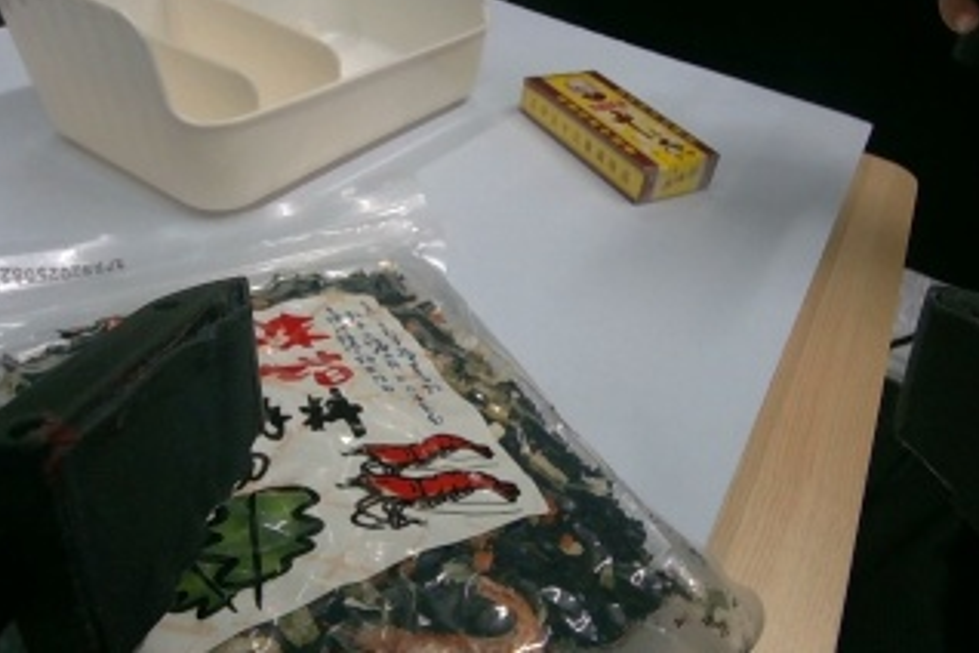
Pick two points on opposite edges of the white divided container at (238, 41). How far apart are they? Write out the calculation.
True span ≈ 22.9 cm
Edge pixels: (26, 63), (478, 63)
Span in pixels = 478 − 26 = 452 px
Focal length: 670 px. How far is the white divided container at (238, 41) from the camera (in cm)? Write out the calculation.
Distance = focal length × true span ÷ span in pixels = 670 × 22.9 ÷ 452 = 33.9 cm
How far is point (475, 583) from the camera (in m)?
0.147
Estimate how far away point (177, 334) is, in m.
0.072
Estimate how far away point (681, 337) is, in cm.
29.0
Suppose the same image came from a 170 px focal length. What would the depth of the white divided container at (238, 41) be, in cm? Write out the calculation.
Distance = focal length × true span ÷ span in pixels = 170 × 22.9 ÷ 452 = 8.6 cm
